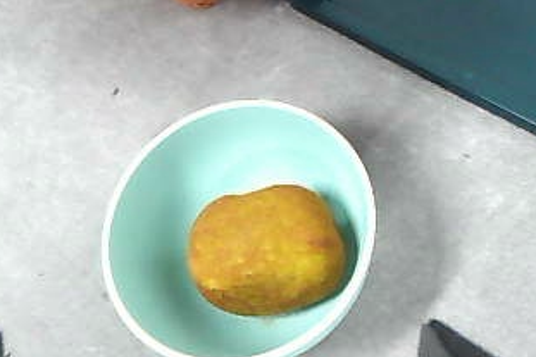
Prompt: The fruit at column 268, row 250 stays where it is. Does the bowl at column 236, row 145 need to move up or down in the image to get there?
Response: Down.

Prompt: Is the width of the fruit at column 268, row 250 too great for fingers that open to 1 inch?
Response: Yes.

